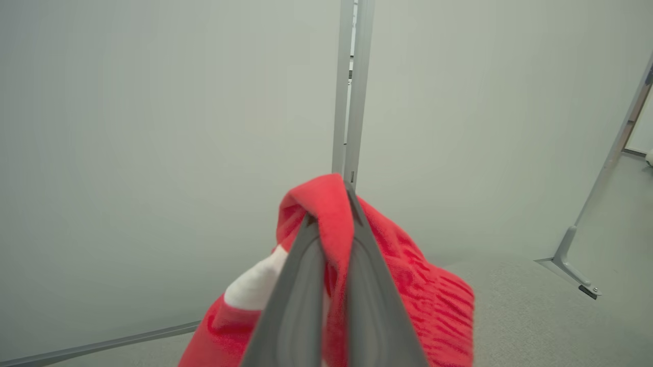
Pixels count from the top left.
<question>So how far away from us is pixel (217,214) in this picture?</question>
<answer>47.2 cm.</answer>
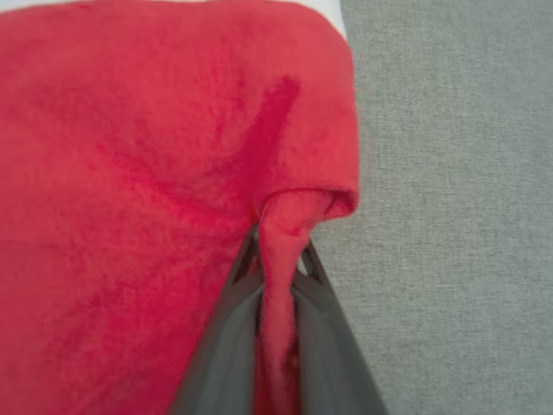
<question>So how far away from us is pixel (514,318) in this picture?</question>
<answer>15.6 cm.</answer>
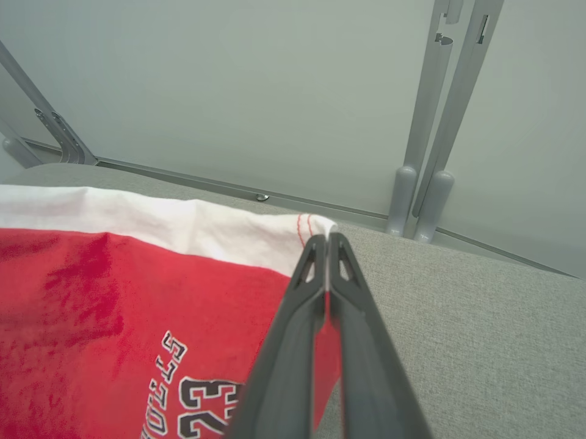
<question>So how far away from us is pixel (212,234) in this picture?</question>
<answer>14.9 cm.</answer>
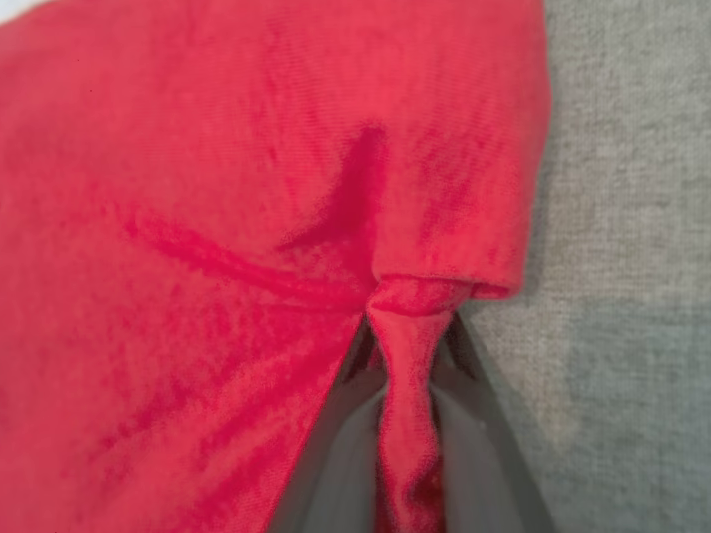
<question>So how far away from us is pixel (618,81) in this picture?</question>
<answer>8.7 cm.</answer>
